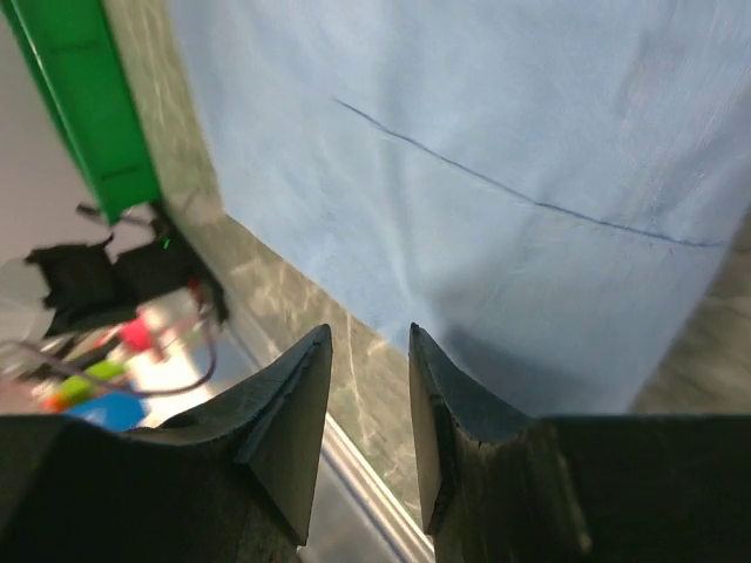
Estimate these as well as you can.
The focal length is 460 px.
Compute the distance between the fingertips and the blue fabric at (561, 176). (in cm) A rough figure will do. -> 8cm
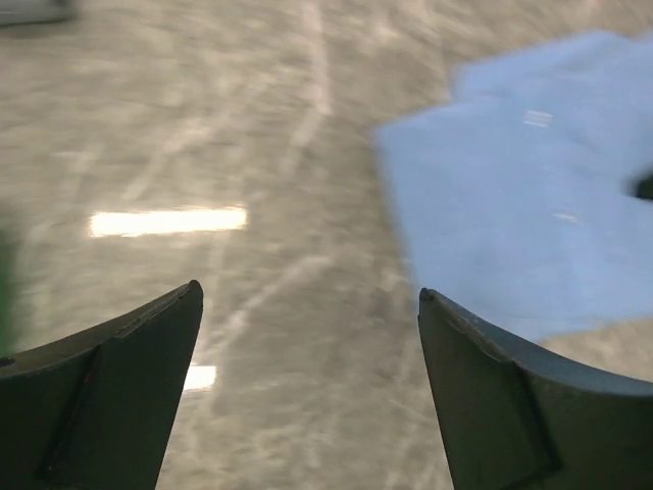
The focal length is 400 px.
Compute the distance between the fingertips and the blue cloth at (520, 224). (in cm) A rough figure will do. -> 25cm
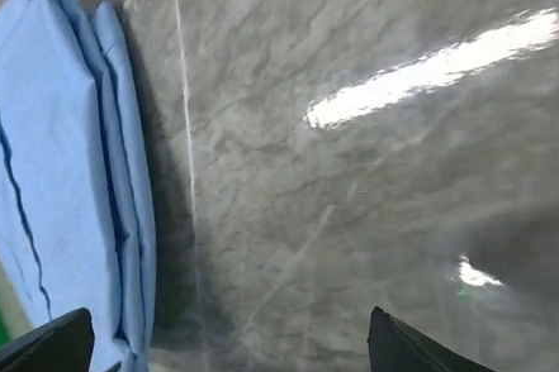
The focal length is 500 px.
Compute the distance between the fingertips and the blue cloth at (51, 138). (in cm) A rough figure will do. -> 18cm
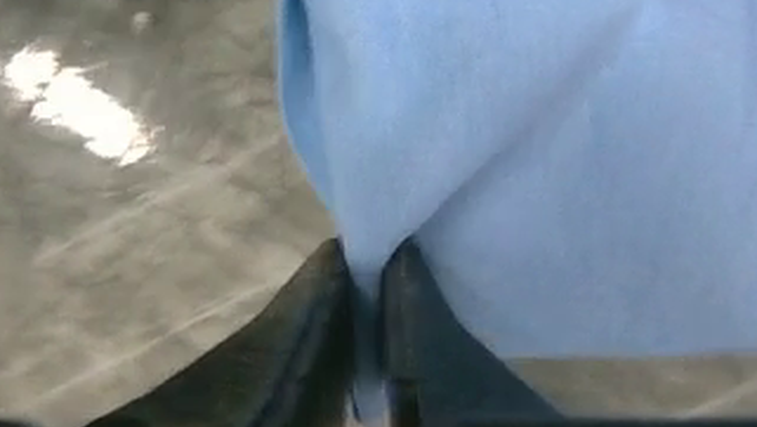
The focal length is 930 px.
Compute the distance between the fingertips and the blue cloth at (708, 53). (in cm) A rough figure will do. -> 8cm
